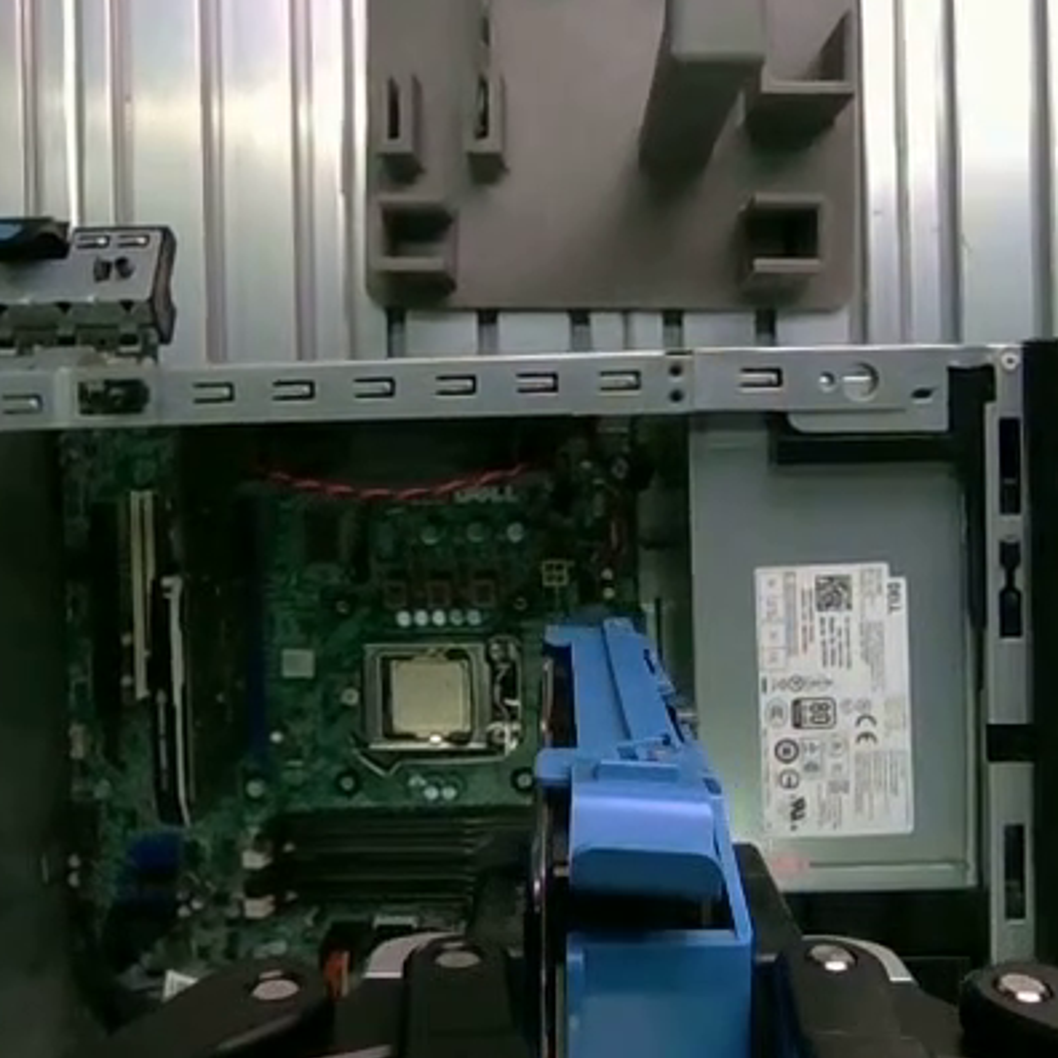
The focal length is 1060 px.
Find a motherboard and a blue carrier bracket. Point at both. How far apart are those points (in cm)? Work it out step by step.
Motherboard: pixel (311, 613), depth ≈ 44.3 cm
Blue carrier bracket: pixel (661, 965), depth ≈ 11.7 cm
Offset across the image ≈ 11.6 cm
Depth offset = 44.3 - 11.7 = 32.6 cm
Total distance = √(offset across the image² + depth offset²) = √(11.6² + 32.6²) = 34.6 cm
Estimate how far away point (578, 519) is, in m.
0.439
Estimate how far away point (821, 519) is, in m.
0.298
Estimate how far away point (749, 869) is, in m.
0.140
